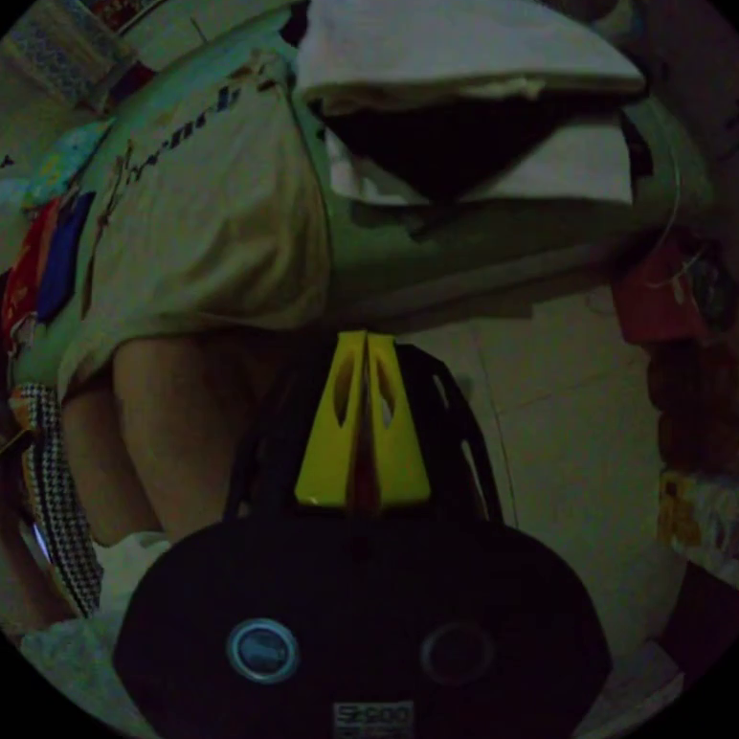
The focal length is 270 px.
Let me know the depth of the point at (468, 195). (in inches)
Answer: Its depth is about 11 inches.
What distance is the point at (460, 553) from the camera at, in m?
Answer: 0.05 metres.
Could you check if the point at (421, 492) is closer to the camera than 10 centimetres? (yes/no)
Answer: Yes
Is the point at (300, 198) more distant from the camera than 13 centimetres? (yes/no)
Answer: Yes
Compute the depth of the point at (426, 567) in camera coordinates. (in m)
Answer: It's roughly 0.04 metres from the lens.
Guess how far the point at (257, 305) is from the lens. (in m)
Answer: Roughly 0.30 metres.
